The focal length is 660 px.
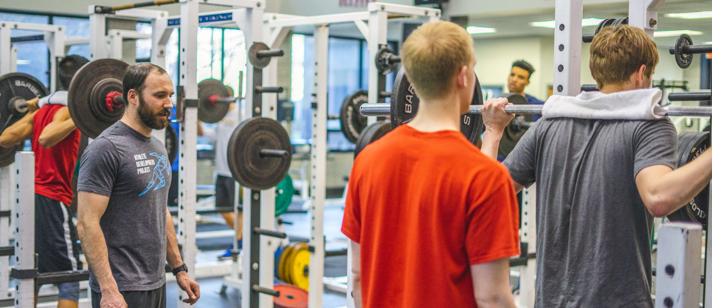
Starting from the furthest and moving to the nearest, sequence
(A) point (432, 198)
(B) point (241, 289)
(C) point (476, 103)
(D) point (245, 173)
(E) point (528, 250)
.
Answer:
(B) point (241, 289)
(E) point (528, 250)
(D) point (245, 173)
(C) point (476, 103)
(A) point (432, 198)

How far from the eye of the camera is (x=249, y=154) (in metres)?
3.53

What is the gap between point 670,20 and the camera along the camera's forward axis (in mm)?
6336

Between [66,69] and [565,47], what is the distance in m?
3.27

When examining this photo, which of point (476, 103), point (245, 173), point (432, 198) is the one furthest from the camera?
point (245, 173)

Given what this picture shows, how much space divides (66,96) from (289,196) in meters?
2.08

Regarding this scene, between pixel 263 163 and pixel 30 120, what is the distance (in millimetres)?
1512

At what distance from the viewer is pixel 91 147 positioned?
2086 millimetres

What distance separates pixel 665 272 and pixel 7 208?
14.9 feet

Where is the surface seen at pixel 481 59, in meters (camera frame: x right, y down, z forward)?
(2.05, -1.53, 10.66)

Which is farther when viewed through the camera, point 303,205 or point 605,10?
point 303,205

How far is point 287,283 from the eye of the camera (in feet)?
15.1

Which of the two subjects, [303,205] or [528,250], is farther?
[303,205]

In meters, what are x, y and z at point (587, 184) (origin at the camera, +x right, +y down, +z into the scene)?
(0.50, 0.07, 1.42)

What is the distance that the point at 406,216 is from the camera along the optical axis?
115 centimetres

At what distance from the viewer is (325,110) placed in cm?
389

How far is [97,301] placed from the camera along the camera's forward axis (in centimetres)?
212

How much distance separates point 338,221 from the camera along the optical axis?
8727 mm

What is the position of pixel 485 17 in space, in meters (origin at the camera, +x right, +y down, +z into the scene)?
(1.64, -1.72, 8.28)

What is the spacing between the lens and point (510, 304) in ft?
3.62

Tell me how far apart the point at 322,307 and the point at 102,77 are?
2067mm

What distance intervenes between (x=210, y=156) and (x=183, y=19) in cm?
551

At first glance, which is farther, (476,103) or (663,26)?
(663,26)
